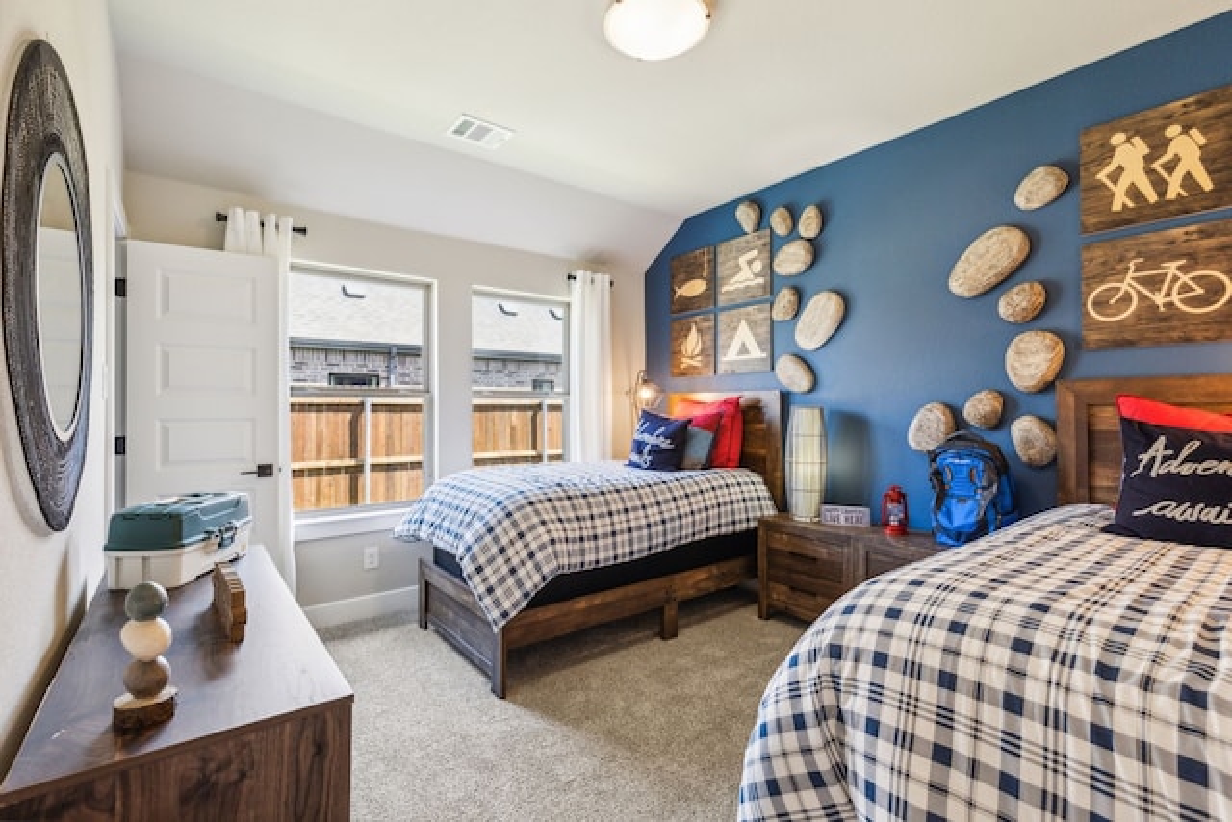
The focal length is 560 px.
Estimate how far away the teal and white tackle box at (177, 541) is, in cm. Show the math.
Edge pixels: (104, 546), (250, 535)
Real size ≈ 37.1 cm
Size in pixels = √((250 - 104)² + (546 - 535)²) = 146 px
Distance from the camera = focal length · real size / size in pixels = 560 · 37.1 / 146 = 142.3 cm
